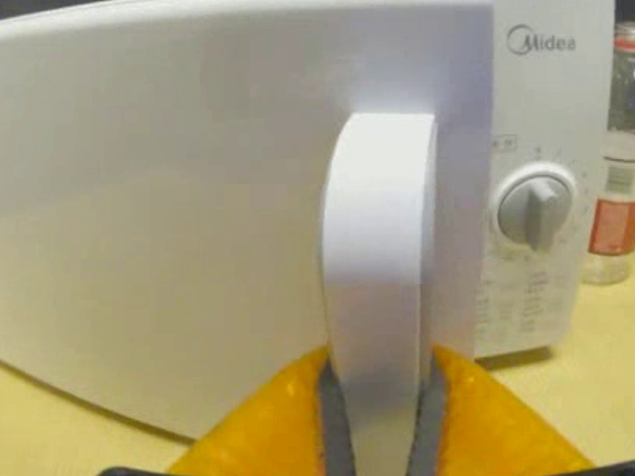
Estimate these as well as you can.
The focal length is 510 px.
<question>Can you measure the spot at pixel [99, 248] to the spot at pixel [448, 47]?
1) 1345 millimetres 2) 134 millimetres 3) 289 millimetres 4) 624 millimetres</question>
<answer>2</answer>
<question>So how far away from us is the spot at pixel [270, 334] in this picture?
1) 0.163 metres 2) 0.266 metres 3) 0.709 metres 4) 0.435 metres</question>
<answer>1</answer>
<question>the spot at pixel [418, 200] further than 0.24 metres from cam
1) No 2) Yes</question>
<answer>1</answer>
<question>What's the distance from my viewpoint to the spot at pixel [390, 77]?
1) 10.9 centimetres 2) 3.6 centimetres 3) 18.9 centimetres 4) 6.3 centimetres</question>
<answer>1</answer>
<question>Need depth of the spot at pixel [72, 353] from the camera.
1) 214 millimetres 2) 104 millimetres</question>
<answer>1</answer>
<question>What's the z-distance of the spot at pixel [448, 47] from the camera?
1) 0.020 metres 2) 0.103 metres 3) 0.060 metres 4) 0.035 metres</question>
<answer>2</answer>
